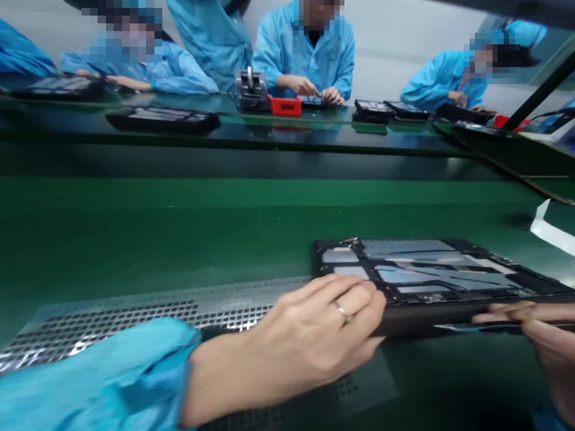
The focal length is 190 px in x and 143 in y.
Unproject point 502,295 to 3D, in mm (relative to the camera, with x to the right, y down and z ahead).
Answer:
(188, 93, 126)

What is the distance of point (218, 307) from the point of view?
239 millimetres

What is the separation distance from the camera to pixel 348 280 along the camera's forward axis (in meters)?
0.145

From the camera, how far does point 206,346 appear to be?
0.139 metres

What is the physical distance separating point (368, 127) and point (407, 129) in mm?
190

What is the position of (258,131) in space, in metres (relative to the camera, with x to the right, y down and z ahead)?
(-0.112, -0.503, 0.917)

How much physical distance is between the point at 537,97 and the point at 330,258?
4.195 ft

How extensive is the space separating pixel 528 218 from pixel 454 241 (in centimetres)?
27.8

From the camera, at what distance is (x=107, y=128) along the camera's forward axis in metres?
0.699

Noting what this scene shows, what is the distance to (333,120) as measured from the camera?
2.756 ft

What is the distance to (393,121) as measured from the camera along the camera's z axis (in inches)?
31.90

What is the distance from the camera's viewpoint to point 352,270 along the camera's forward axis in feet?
0.616

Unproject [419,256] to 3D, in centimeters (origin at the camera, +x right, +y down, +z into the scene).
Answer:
(16.6, 6.8, 20.8)

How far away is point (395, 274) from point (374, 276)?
0.024 m

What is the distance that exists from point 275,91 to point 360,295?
124.2 centimetres

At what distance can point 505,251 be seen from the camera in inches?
10.21

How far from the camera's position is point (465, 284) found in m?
0.145
